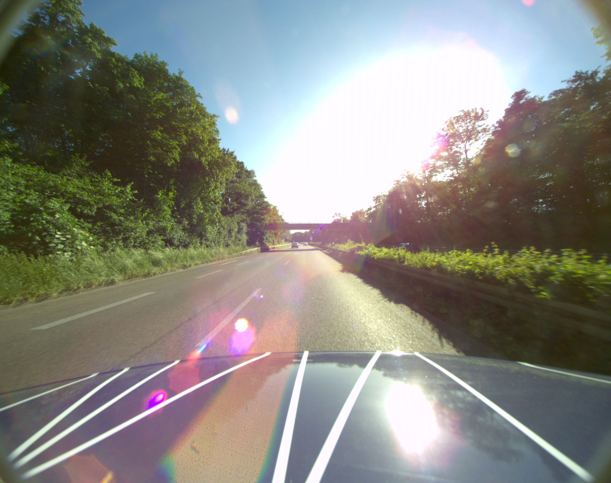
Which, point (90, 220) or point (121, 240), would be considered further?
point (121, 240)

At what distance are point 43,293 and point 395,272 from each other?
37.3 feet

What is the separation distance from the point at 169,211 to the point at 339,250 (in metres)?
14.5

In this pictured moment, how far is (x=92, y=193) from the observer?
488 inches

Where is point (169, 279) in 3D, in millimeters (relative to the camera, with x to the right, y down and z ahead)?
(-6903, 1787, 10777)

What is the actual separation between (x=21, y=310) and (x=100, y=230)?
7.20 m

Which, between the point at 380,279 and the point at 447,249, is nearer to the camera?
the point at 380,279

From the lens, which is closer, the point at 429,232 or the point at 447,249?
the point at 447,249

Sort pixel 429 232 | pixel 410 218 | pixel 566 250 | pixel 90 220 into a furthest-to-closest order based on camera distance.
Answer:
pixel 410 218, pixel 429 232, pixel 566 250, pixel 90 220

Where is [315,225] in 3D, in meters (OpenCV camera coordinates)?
(2.17, -4.77, 54.73)

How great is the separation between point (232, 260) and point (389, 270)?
710 inches

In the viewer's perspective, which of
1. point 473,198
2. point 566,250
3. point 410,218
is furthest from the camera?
point 410,218

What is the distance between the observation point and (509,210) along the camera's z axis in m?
21.7

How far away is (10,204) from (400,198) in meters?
47.2

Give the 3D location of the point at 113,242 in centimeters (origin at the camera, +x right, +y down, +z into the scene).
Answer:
(-1105, -10, 1225)

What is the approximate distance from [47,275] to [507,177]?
3369 centimetres

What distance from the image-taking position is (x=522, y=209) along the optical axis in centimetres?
2033

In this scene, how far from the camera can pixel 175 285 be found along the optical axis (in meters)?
9.17

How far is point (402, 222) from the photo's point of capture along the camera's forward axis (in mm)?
42539

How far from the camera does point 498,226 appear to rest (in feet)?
78.5

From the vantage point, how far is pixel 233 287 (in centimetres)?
839

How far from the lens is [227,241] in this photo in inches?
1210

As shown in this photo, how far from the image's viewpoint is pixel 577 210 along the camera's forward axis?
1674 centimetres
